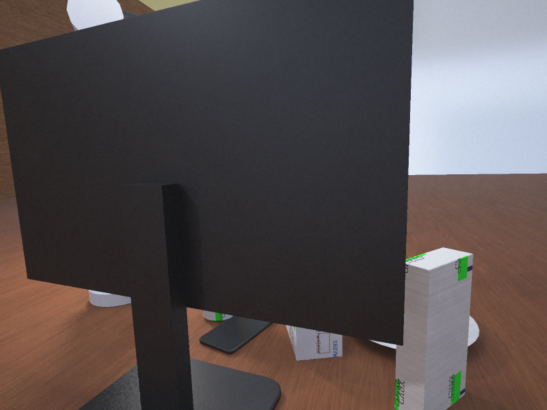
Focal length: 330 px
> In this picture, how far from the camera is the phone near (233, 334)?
562 mm
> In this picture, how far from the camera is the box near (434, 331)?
361 mm
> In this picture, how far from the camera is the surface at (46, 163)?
427 mm
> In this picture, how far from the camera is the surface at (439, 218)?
1541 mm
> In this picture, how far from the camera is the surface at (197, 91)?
326 mm
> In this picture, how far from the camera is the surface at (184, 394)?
370 mm
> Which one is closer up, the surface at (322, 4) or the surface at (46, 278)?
the surface at (322, 4)
